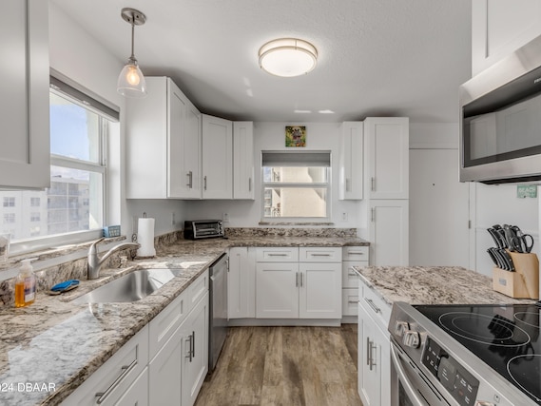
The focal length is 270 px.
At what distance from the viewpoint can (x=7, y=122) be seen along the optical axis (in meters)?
0.81

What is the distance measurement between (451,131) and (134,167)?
12.1 feet

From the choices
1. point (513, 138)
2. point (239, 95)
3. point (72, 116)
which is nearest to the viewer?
point (513, 138)

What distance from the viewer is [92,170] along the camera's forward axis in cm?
192

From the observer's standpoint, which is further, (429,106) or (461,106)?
(429,106)

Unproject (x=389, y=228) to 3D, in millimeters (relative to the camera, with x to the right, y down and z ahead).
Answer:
(1341, 289, 3006)

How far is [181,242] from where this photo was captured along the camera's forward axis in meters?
3.06

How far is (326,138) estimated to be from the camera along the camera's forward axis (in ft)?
11.6

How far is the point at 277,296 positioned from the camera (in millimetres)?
2945

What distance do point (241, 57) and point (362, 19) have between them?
33.1 inches

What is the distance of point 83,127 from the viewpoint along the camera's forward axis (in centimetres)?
186

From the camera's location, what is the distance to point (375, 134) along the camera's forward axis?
303 cm

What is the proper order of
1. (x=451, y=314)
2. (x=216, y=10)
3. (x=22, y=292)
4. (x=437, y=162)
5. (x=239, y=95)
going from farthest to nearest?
(x=437, y=162), (x=239, y=95), (x=216, y=10), (x=22, y=292), (x=451, y=314)

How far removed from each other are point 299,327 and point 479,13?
289 cm

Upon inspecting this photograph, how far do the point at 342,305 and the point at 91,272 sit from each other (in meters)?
2.39

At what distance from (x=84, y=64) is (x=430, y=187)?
3.72m

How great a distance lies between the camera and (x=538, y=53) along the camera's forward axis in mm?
746

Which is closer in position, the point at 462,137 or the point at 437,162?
the point at 462,137

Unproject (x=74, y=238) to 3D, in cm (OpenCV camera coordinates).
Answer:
(-118, 21, 172)

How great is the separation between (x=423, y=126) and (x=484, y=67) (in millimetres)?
2713

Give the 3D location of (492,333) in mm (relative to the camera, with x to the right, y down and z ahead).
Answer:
(728, 426, 857)

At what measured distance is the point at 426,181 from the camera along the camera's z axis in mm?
3470
